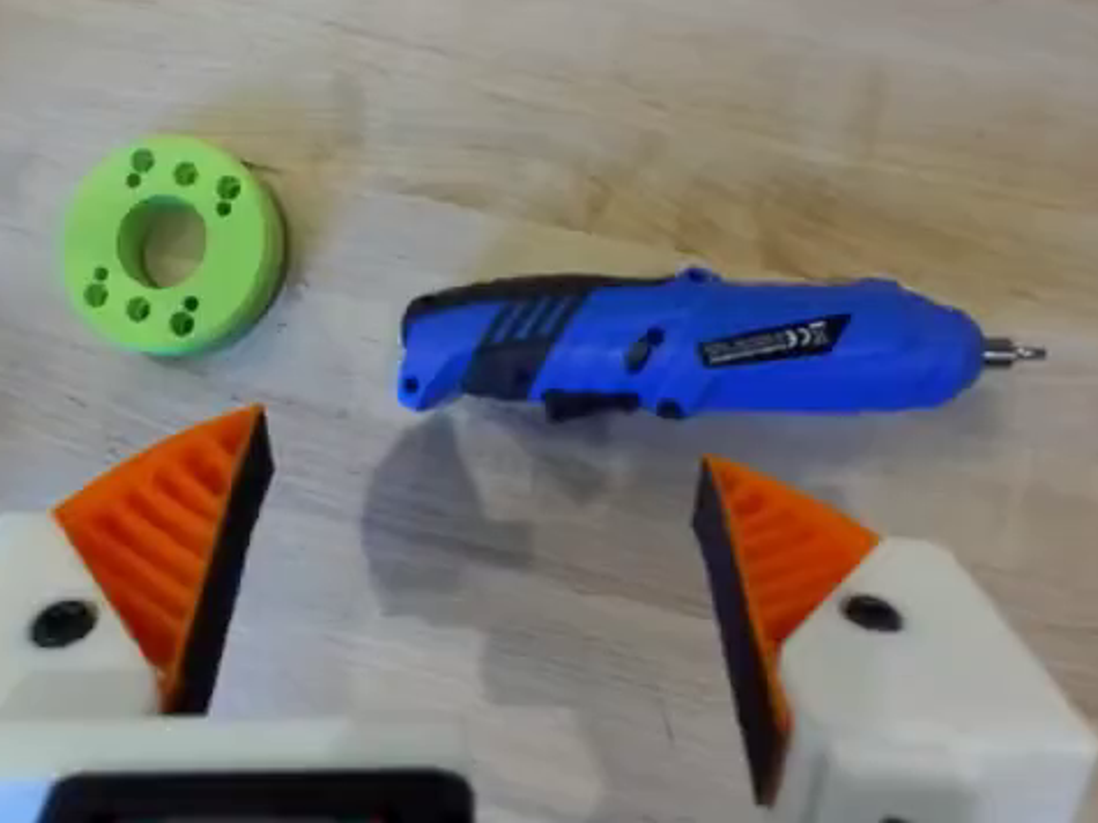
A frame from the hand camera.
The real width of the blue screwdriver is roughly 1.8 in.
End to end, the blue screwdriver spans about 7.9 in.
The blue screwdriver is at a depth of 11.3 in.
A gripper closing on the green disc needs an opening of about 3.5 in.
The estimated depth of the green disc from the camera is 13.4 in.
